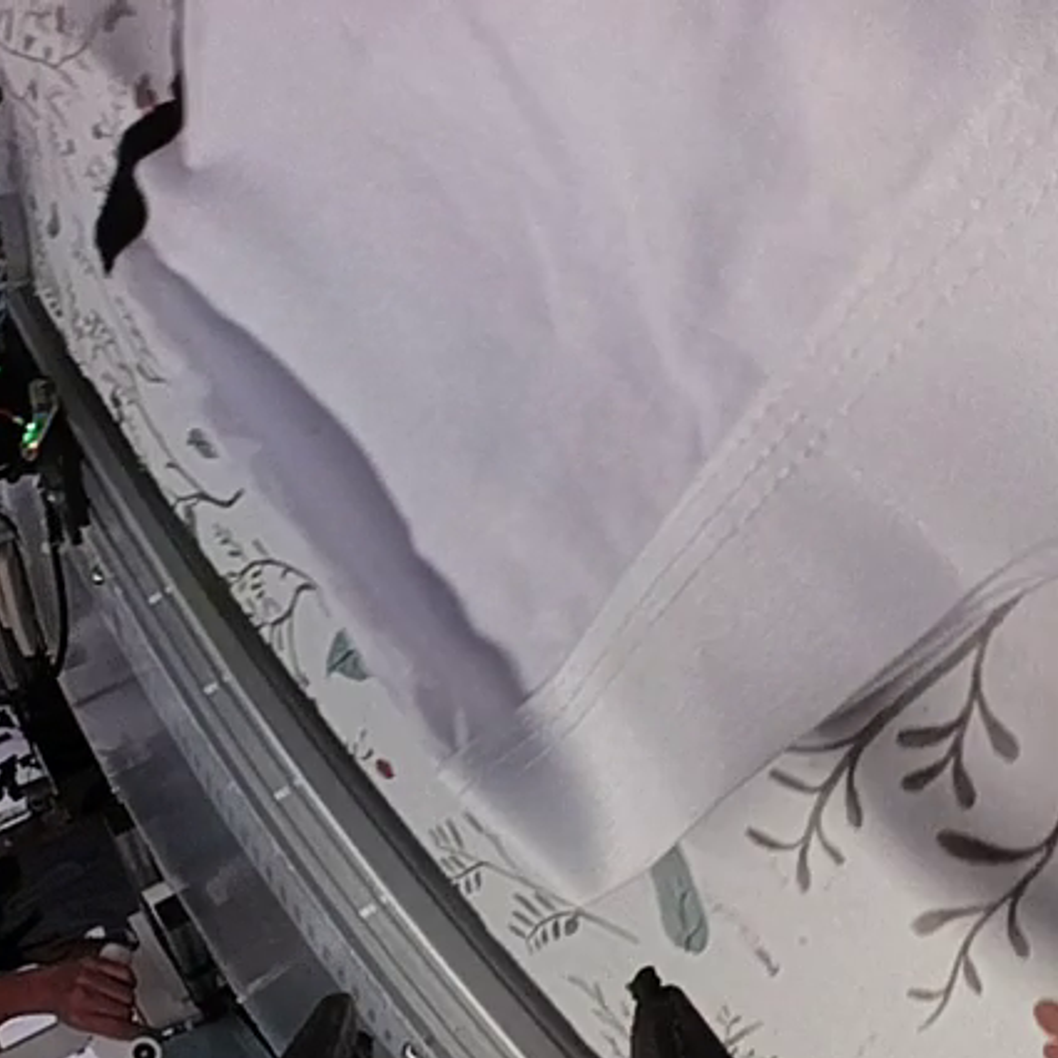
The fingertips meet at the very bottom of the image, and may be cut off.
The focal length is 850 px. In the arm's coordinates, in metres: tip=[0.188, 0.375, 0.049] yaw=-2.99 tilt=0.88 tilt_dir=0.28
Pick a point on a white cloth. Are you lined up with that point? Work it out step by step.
White cloth: pixel (680, 349)
Going straight down, the gripper lands at: (742, 831)
Offset right in the picture ~ -0.017 m
Offset up in the picture ~ 0.067 m
Picture right, in the arm's axes = (cos(yaw), sin(yaw)) = (cos(-2.99), sin(-2.99)) = (-0.989, -0.151)
Picture up, in the arm's axes = (-sin(yaw), cos(yaw)) = (0.151, -0.989)
Move = offset right * picture right + offset up * picture up = -0.017 * (-0.989, -0.151) + 0.067 * (0.151, -0.989) = (0.027, -0.064) m
New position = tip + move = (0.188, 0.375) + (0.027, -0.064) = (0.215, 0.311) m
Length of the move = sqrt(0.027**2 + (-0.064)**2) = 0.069 m
Lined up (within 0.02 m)? 0.069 >= 0.02, so no
